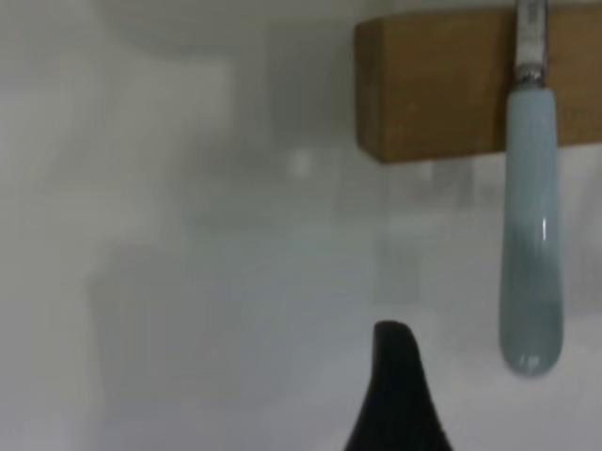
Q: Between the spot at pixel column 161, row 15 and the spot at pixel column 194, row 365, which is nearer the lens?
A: The spot at pixel column 161, row 15.
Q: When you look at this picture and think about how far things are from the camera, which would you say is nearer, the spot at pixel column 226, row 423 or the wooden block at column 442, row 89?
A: The wooden block at column 442, row 89.
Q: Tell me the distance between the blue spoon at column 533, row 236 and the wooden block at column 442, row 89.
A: Approx. 3.8 cm.
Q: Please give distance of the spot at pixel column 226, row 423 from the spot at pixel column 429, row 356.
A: Approx. 6.7 cm.
